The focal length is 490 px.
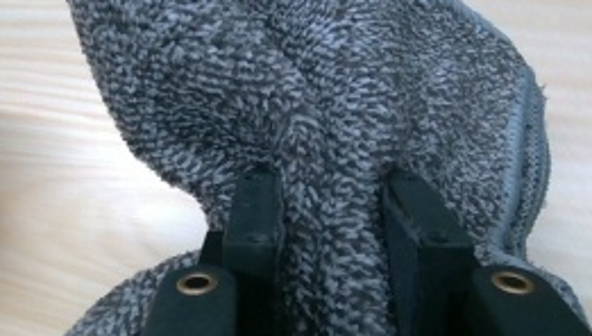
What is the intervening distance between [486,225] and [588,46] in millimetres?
151

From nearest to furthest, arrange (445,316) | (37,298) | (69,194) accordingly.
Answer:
(445,316)
(37,298)
(69,194)

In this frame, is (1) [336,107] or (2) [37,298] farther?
(2) [37,298]

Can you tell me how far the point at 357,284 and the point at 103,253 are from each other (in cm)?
13.5

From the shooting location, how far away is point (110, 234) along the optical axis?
0.186m

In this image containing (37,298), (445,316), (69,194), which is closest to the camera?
(445,316)

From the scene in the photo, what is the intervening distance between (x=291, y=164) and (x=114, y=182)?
13.5 cm

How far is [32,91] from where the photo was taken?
230 millimetres

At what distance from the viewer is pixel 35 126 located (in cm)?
21.9

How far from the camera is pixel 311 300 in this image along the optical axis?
77mm

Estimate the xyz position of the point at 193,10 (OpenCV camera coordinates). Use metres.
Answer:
(-0.017, -0.027, 0.084)

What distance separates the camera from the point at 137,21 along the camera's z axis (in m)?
0.084

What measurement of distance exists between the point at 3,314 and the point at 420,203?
0.166 metres

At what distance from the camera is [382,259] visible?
0.256 feet

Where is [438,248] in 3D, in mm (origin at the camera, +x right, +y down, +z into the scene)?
(19, 11, 67)

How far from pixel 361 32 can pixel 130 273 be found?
0.128m

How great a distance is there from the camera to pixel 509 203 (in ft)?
0.332

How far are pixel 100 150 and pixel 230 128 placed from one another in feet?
0.457

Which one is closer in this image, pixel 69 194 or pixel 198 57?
pixel 198 57

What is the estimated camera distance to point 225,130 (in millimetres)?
88

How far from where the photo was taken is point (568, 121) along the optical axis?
19.1 cm

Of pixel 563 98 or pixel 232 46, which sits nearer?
pixel 232 46

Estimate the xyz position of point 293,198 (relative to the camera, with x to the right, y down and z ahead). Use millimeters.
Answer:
(0, 5, 83)
